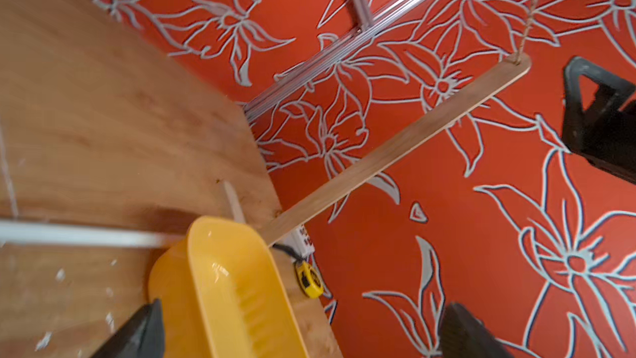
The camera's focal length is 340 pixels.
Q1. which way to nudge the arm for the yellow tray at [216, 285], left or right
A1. The yellow tray at [216, 285]? left.

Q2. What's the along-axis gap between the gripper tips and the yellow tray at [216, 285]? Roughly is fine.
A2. About 22 centimeters along the axis.

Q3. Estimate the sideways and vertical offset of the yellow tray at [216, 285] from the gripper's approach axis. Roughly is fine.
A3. The gripper should go 11 centimeters left and 25 centimeters down.

